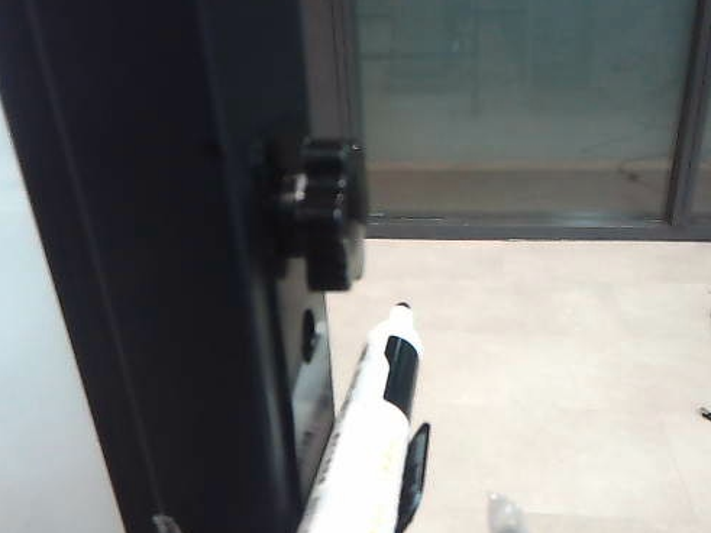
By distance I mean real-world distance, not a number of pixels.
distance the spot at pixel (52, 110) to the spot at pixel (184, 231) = 2 cm
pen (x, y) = (361, 487)
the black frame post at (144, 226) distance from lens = 9 cm
